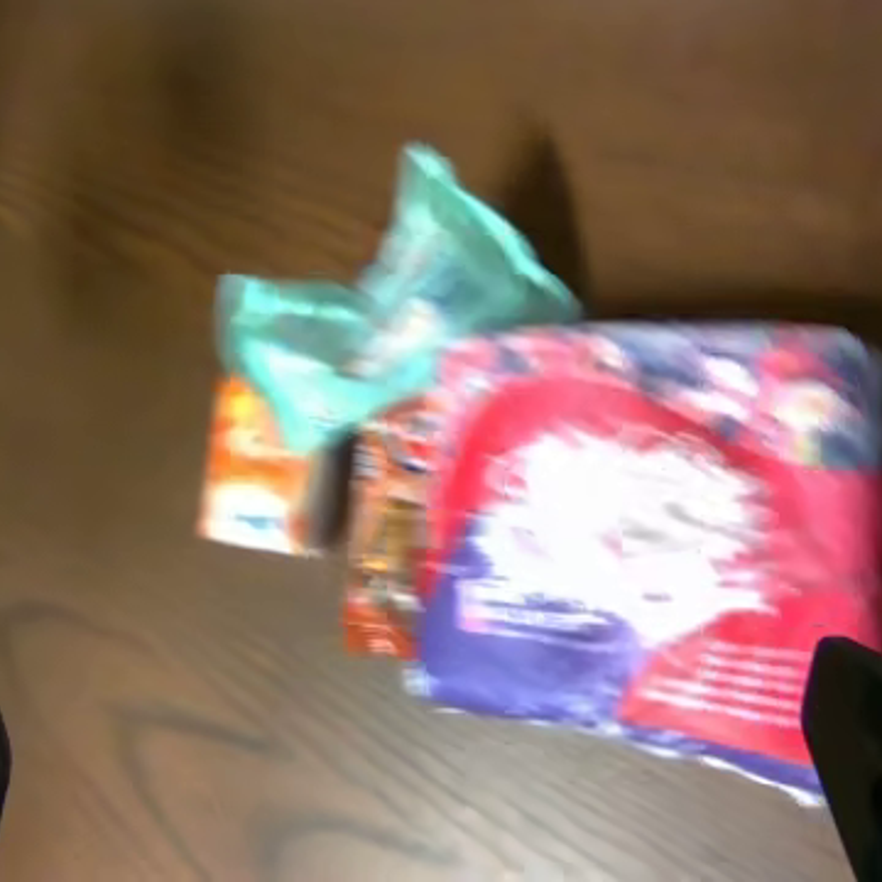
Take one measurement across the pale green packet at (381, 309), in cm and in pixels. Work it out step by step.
Actual span ≈ 10.8 cm
Endpoints: (262, 395), (506, 222)
Span in pixels = sqrt((506 - 262)^2 + (395 - 222)^2) = 299 px
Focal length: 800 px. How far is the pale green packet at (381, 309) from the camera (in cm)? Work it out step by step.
Distance = focal length * actual span / span in pixels = 800 * 10.8 / 299 = 28.9 cm
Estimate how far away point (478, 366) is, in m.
0.26
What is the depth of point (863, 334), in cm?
25.0
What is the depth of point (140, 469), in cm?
40.9
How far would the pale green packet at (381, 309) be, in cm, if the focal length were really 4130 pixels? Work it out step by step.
Distance = focal length * actual span / span in pixels = 4130 * 10.8 / 299 = 149.2 cm
